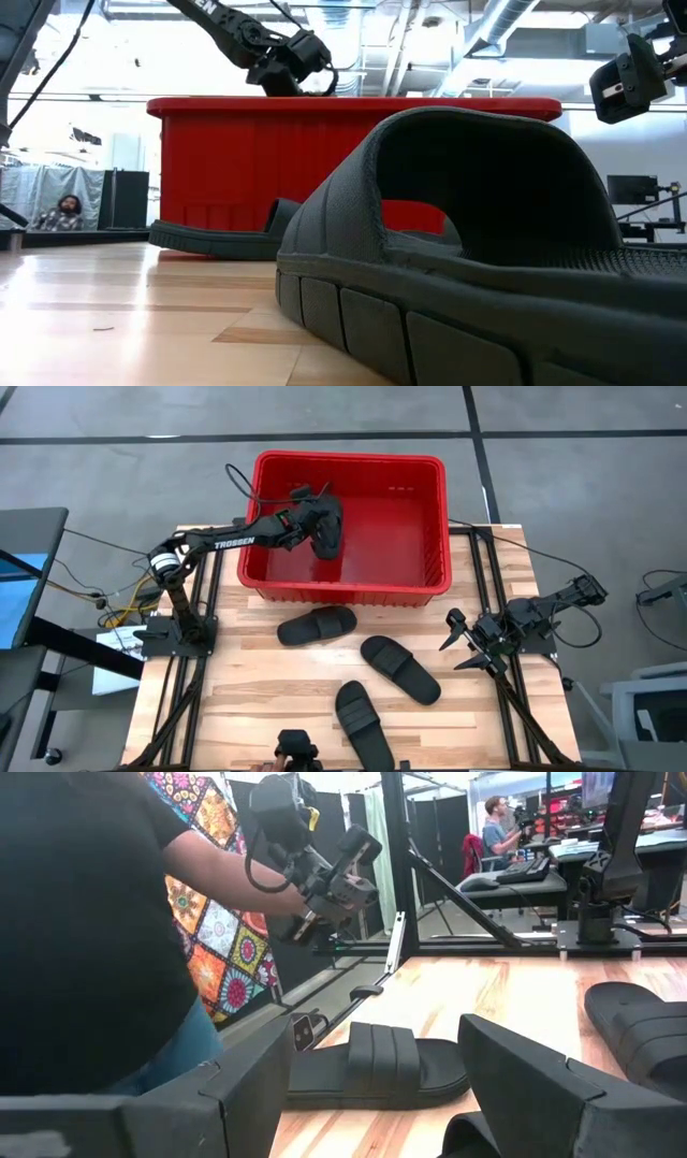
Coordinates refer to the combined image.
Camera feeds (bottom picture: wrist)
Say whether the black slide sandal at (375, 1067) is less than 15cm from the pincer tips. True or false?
False
